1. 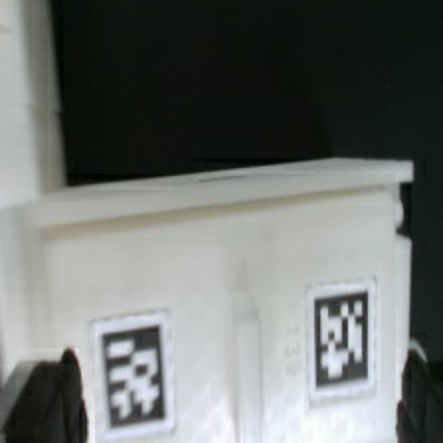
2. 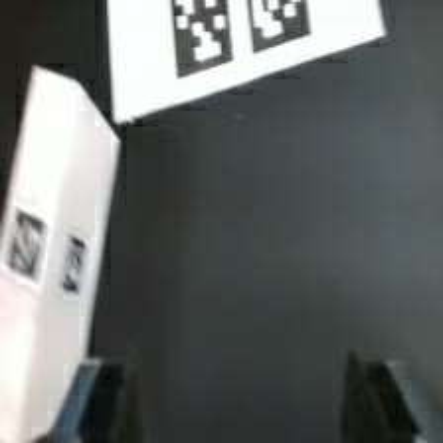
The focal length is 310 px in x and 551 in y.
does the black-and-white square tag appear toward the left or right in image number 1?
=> right
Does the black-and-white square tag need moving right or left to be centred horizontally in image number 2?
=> right
